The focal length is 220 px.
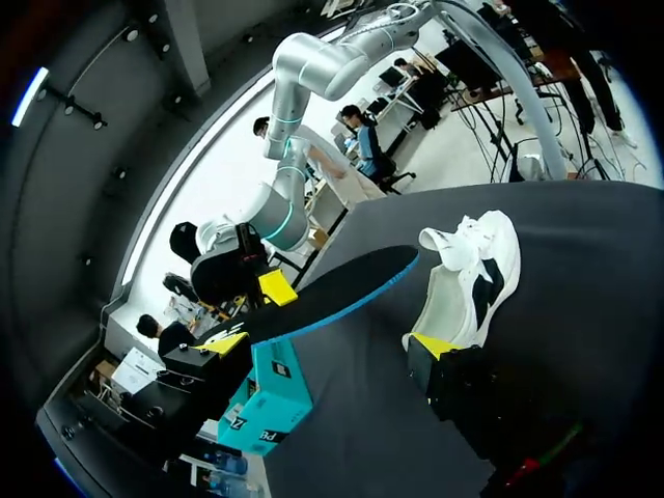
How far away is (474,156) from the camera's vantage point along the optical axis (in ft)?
5.58

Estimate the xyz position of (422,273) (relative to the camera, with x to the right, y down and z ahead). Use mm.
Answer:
(205, 42, 454)

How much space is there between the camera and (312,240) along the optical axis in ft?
9.27

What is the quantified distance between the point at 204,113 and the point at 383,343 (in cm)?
341.8

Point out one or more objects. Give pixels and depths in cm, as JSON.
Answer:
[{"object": "insole", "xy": [332, 291], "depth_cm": 19.5}, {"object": "shoe", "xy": [467, 280], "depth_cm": 23.9}]

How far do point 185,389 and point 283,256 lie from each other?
3.15 m

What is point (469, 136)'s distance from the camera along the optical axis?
1923 millimetres

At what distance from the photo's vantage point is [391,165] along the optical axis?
235.3 cm

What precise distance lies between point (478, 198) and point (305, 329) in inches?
19.17

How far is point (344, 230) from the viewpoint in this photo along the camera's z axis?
1008mm

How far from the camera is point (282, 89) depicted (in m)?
0.40

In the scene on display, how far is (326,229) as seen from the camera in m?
3.16

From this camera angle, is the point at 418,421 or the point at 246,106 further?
the point at 246,106

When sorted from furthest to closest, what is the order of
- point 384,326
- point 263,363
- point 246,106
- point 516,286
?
point 246,106, point 263,363, point 384,326, point 516,286

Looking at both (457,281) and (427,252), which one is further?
(427,252)

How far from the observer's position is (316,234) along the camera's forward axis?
2745 mm

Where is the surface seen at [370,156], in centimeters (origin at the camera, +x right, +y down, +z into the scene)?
(44.7, -107.6, 220.3)

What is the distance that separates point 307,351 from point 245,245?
0.50 meters
